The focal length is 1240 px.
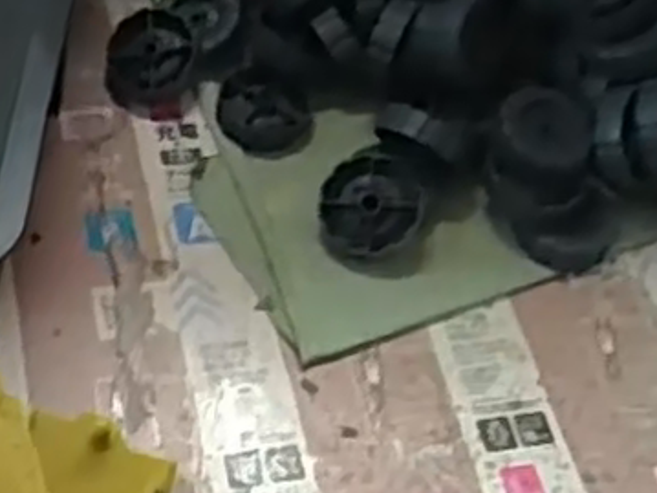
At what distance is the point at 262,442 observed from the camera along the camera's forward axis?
0.44 m

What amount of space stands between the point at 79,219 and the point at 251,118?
0.09 meters

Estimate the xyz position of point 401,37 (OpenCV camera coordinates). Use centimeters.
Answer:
(2.9, -8.5, 50.8)

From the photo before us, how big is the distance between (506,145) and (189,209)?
12.8cm

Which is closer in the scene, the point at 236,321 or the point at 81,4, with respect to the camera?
the point at 236,321

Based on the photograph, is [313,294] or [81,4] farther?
[81,4]

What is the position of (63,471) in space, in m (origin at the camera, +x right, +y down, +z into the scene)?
(-0.082, 0.069, 0.376)

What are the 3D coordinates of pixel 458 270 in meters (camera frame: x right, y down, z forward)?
(0.051, 0.009, 0.499)

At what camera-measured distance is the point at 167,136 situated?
0.51 m

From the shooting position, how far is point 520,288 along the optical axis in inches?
19.72

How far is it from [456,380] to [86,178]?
0.17 metres

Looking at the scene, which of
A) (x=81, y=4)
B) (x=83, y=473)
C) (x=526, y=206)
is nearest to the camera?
(x=83, y=473)

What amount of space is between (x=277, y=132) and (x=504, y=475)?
0.16 m

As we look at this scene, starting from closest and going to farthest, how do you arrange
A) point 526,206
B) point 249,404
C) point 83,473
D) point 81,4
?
point 83,473
point 249,404
point 526,206
point 81,4

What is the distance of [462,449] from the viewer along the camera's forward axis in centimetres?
45.7

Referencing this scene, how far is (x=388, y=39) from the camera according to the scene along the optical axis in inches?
19.85

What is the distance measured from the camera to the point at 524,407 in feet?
1.55

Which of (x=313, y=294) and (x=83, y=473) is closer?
(x=83, y=473)

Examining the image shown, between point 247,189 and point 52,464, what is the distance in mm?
164

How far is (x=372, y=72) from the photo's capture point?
509mm

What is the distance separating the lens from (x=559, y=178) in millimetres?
493

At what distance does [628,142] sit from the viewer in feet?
1.63
